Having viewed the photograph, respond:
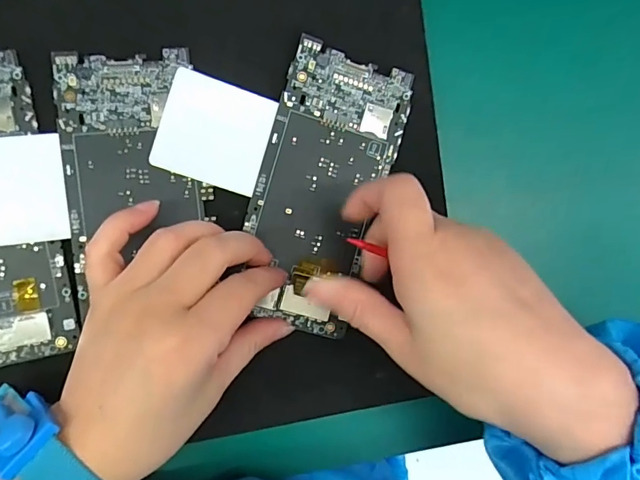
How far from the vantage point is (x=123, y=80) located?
0.244 m

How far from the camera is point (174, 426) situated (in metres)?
0.207

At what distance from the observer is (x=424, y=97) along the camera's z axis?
11.00 inches

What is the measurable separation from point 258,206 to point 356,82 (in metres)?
0.090

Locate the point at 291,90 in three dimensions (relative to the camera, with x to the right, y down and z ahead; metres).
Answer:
(-0.016, -0.083, 0.262)

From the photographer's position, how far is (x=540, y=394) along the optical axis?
18.3 cm

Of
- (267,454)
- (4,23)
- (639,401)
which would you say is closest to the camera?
(639,401)

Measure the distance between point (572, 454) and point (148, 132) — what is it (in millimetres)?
241

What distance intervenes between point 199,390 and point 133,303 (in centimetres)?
4.9

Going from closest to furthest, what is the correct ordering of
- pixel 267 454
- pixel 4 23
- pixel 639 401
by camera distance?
1. pixel 639 401
2. pixel 4 23
3. pixel 267 454

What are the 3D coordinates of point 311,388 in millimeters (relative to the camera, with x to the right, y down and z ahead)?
(-5, 84, 269)

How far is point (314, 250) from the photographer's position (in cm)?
26.7

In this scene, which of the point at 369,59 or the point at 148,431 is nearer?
the point at 148,431

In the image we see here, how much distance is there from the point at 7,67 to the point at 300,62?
15.1cm

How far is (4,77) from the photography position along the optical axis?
0.770ft

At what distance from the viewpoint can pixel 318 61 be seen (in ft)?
0.866

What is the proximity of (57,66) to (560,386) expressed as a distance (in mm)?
272

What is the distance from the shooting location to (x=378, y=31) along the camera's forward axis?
0.273 m

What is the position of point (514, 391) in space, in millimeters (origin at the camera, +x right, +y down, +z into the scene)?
(75, 58, 186)

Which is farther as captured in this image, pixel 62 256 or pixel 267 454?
pixel 267 454

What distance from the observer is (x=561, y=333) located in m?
0.195

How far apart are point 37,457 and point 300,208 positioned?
0.168 m

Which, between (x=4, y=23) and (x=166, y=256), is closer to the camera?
(x=166, y=256)
